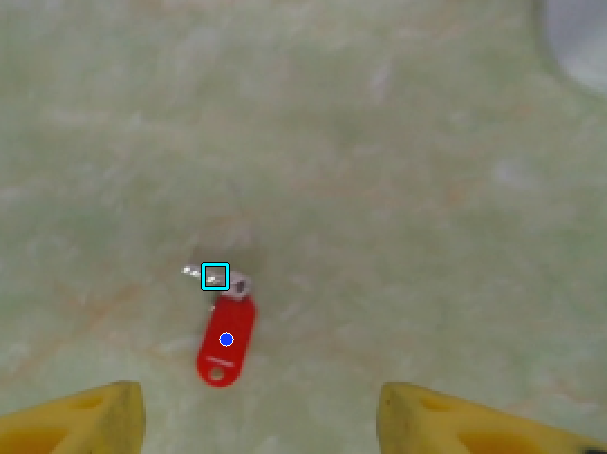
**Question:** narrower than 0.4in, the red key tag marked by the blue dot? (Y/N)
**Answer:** N

